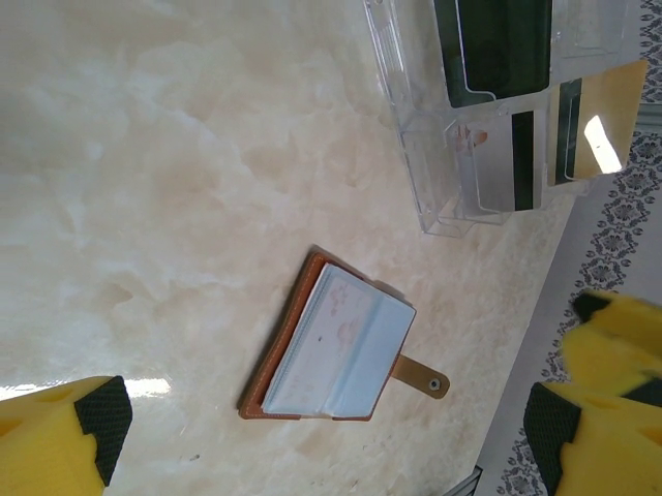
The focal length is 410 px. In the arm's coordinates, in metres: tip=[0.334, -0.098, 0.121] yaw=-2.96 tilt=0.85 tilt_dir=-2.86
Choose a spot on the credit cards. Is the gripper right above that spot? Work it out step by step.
Credit cards: pixel (497, 47)
Spot straight below the gripper: (122, 270)
Offset right in the picture: about 0.196 m
Offset up in the picture: about 0.090 m
Picture right, in the arm's axes = (cos(yaw), sin(yaw)) = (cos(-2.96), sin(-2.96)) = (-0.984, -0.181)
Picture up, in the arm's axes = (-sin(yaw), cos(yaw)) = (0.181, -0.984)
Move = offset right * picture right + offset up * picture up = 0.196 * (-0.984, -0.181) + 0.090 * (0.181, -0.984) = (-0.177, -0.124) m
New position = tip + move = (0.334, -0.098) + (-0.177, -0.124) = (0.157, -0.222) m
Length of the move = sqrt((-0.177)^2 + (-0.124)^2) = 0.216 m
Lined up (within 0.02 m)? 0.216 >= 0.02, so no
